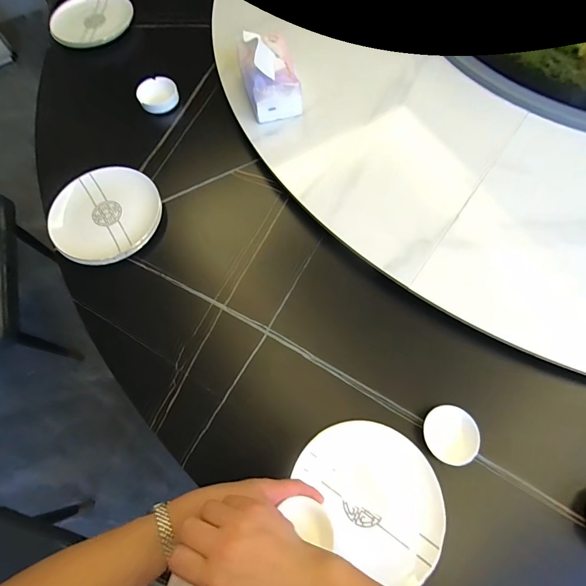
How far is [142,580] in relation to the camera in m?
0.302

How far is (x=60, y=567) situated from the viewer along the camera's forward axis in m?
0.273

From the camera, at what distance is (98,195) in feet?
2.116

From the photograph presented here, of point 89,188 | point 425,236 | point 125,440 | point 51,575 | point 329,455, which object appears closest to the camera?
point 51,575

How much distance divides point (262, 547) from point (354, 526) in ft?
0.756

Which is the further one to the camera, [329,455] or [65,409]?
[65,409]

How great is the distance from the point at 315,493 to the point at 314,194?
1.542ft

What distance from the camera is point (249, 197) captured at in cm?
67.3

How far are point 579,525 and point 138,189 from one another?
87.0 centimetres

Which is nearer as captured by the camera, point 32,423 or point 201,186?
point 201,186

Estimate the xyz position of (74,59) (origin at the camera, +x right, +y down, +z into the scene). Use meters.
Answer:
(-0.534, -0.571, 0.826)

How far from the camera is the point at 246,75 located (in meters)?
0.666

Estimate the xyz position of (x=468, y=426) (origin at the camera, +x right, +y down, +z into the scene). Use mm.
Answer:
(246, 187, 474)

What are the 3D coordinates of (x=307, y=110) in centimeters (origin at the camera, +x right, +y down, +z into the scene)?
(3.0, -38.1, 70.7)

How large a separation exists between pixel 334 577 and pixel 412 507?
228 mm

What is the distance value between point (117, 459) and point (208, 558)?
1.121 metres

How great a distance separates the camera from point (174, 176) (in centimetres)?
67.5

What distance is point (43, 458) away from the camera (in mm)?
1267

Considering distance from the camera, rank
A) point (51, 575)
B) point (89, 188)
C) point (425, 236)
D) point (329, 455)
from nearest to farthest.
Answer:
1. point (51, 575)
2. point (329, 455)
3. point (425, 236)
4. point (89, 188)

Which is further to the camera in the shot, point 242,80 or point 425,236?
point 242,80

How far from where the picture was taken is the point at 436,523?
1.420 ft

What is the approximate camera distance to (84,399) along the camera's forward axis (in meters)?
1.222

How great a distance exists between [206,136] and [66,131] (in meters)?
0.363
